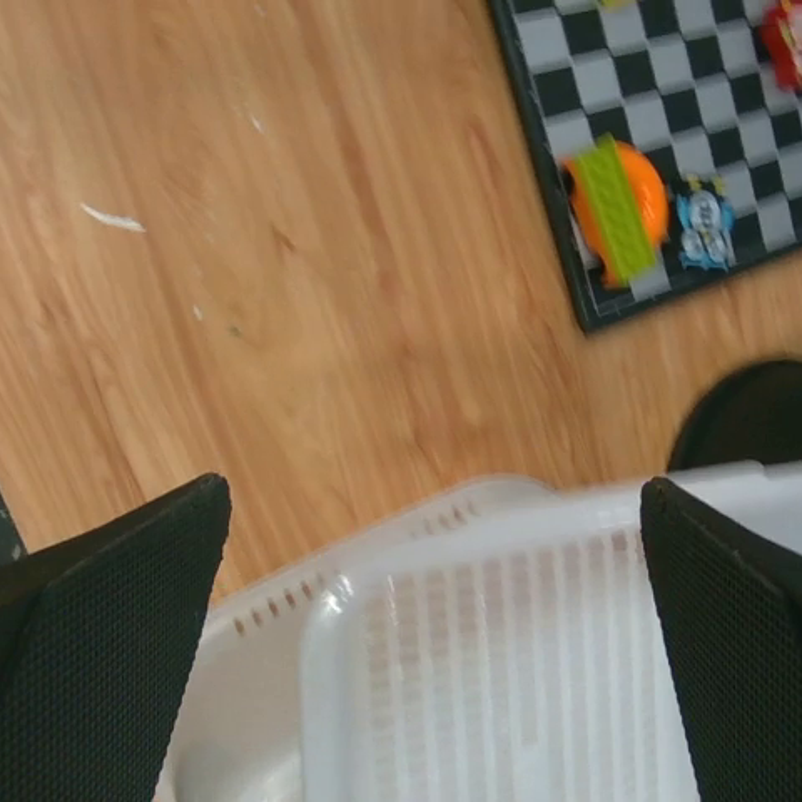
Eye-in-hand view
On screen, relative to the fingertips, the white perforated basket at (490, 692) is lower.
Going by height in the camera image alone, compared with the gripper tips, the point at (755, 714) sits lower.
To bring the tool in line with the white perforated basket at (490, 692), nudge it right.
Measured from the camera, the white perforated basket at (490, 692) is 14.8 inches away.
